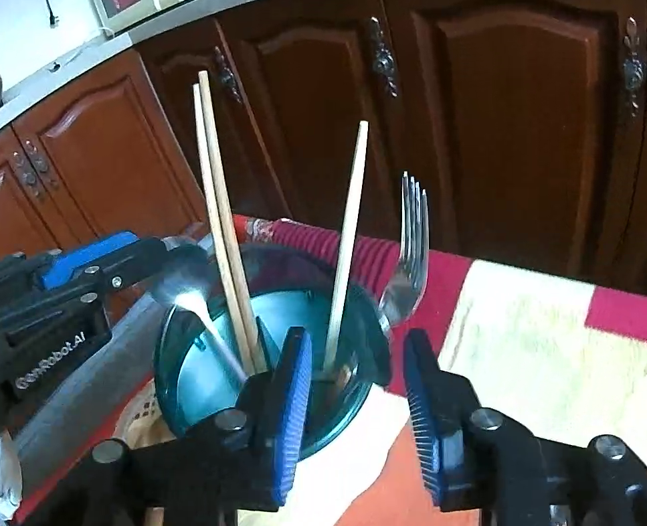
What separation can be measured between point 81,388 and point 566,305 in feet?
4.352

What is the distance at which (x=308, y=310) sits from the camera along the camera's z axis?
24.2 centimetres

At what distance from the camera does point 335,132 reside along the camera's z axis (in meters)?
0.809

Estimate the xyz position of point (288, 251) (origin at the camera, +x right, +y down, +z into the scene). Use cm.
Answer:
(-2.0, -0.6, 23.1)

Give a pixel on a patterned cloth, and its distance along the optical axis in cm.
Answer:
[614, 365], 21.8 cm

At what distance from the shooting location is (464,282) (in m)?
0.290

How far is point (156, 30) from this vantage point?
875 millimetres

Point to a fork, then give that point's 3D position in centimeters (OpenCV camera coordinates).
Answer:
(410,257), at (3.2, -0.2, 14.9)

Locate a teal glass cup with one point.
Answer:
(201, 387)

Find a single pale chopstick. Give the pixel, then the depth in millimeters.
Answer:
(350, 231), 193 millimeters

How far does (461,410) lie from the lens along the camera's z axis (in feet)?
0.283

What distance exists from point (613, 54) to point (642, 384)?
0.446 meters

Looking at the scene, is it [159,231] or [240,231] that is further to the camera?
[159,231]

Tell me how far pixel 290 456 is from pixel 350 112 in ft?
2.446

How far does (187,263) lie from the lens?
217mm

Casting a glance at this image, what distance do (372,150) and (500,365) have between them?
601mm

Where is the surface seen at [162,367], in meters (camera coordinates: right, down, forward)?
(-0.089, 0.058, 0.212)

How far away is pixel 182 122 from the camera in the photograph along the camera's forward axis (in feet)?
3.607

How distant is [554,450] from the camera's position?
72 mm

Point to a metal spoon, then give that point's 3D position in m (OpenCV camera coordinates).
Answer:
(186,284), at (-0.076, 0.013, 0.221)

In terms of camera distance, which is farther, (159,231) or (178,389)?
(159,231)

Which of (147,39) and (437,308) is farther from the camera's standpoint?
(147,39)
